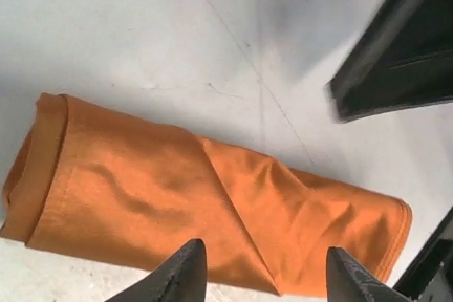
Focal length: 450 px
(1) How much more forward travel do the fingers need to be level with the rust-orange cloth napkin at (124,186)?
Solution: 61 mm
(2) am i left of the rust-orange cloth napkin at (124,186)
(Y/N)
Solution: N
